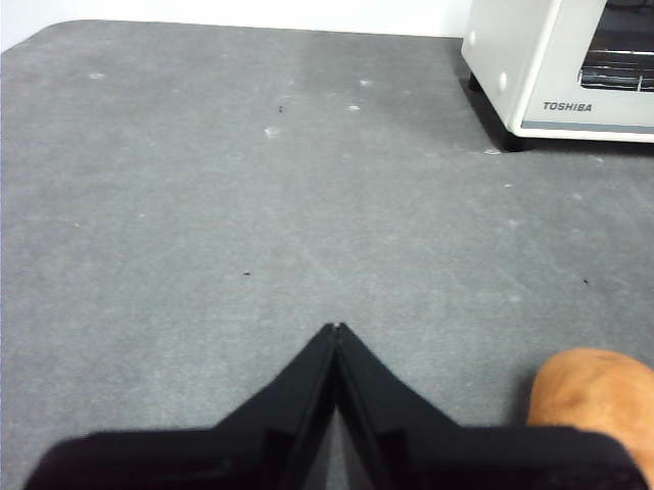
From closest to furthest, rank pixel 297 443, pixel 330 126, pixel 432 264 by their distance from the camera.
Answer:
pixel 297 443 < pixel 432 264 < pixel 330 126

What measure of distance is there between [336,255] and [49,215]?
0.205 metres

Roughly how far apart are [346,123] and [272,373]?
0.982 feet

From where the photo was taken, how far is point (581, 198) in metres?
0.382

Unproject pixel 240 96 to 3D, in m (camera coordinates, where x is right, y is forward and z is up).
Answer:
(-0.102, 0.502, 0.161)

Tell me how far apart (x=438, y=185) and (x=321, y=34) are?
0.415 meters

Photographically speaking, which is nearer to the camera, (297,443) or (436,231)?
(297,443)

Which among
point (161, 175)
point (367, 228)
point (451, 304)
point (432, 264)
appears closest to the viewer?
point (451, 304)

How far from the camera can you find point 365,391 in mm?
92

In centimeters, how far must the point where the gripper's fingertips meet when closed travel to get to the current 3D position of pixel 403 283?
18.1

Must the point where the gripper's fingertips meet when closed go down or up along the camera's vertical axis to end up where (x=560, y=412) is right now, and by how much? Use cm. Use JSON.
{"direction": "down", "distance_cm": 3.4}

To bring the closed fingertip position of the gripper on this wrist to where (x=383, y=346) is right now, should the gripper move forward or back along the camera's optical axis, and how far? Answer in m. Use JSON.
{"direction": "forward", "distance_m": 0.136}

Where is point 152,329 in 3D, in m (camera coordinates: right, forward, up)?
(-0.102, 0.260, -0.047)

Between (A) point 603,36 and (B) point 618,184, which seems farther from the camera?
(B) point 618,184

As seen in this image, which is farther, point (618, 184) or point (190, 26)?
point (190, 26)

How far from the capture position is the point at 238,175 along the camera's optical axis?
0.383 m

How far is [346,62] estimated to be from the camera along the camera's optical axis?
603mm

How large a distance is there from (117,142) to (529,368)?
372mm

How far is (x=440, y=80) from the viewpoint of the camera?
571mm

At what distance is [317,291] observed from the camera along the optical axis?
0.948 feet

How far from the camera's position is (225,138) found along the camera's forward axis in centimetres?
42.9

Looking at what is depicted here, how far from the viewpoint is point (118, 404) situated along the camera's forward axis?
0.226 meters

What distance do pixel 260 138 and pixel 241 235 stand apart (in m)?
0.143

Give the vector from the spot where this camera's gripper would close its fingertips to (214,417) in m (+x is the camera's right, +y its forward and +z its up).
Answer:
(-0.059, 0.101, -0.053)

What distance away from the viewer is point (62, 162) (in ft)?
1.252

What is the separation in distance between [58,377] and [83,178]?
0.613ft

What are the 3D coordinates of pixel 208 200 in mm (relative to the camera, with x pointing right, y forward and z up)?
(-96, 353, 34)
